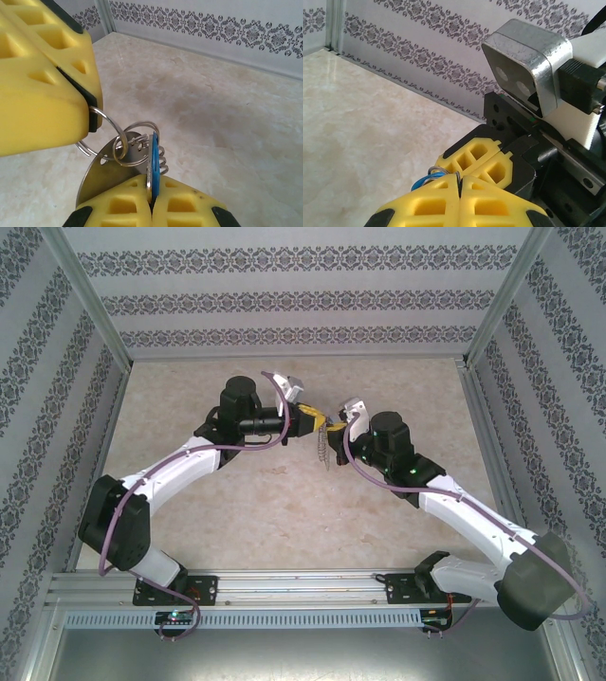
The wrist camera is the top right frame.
<question>Depth check: which is nearer the camera, point x=476, y=180 or point x=430, y=137? Use a full sentence.</question>
<answer>Looking at point x=476, y=180 and point x=430, y=137, what sits nearer the lens is point x=476, y=180.</answer>
<question>depth of point x=582, y=6
Use a full sentence.</question>
<answer>The camera's distance to point x=582, y=6 comes out to 20.1 inches.</answer>
<question>Which is at a greater distance from the camera, point x=511, y=129 or point x=411, y=133? Use a full sentence.</question>
<answer>For point x=511, y=129 versus point x=411, y=133, the deeper object is point x=411, y=133.</answer>
<question>Next, the distance between point x=559, y=38 and point x=476, y=14. Use a full sentence.</question>
<answer>A string stretched from point x=559, y=38 to point x=476, y=14 would measure 21.2 inches.</answer>
<question>Do you think point x=476, y=14 or point x=559, y=38 is closer to the camera? Use a full sentence.</question>
<answer>Comparing how far point x=476, y=14 and point x=559, y=38 are from the camera, the nearer is point x=559, y=38.</answer>
<question>Estimate the true distance between point x=430, y=137 and point x=511, y=129. Use a full sentence.</question>
<answer>The distance of point x=430, y=137 from point x=511, y=129 is about 15.2 inches.</answer>
<question>If I drew a straight line from point x=582, y=6 to point x=411, y=133, how long would it be? Use a full sentence.</question>
<answer>The Euclidean distance from point x=582, y=6 to point x=411, y=133 measures 20.6 inches.</answer>
